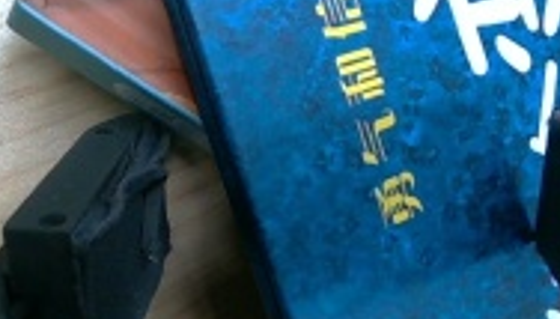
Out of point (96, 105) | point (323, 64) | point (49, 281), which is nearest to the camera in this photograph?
point (49, 281)

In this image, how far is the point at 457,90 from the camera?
95 millimetres

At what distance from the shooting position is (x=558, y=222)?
0.306ft

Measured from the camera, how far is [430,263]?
0.298 ft

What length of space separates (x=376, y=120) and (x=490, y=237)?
0.026 m

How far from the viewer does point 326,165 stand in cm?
8.4

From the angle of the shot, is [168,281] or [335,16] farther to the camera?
[168,281]

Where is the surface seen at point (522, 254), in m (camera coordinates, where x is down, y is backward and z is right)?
(0.015, -0.099, 0.037)

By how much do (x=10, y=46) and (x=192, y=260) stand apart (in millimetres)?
45

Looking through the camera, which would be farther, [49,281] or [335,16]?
[335,16]

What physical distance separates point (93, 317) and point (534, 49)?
7.8 centimetres

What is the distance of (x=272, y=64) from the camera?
0.263ft

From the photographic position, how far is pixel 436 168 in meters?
0.092

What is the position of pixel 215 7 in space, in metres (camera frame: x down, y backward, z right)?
(-0.018, -0.077, -0.008)

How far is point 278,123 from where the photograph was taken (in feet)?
0.264

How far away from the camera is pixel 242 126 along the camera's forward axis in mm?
78

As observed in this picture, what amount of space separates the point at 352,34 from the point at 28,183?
54mm

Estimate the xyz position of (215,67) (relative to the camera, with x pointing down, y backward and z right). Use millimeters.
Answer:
(-11, -76, -8)

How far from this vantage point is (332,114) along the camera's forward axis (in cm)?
8.4

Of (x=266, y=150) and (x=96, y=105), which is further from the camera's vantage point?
(x=96, y=105)

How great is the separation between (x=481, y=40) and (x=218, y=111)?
4.5cm

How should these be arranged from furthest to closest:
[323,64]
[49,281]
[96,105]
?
1. [96,105]
2. [323,64]
3. [49,281]
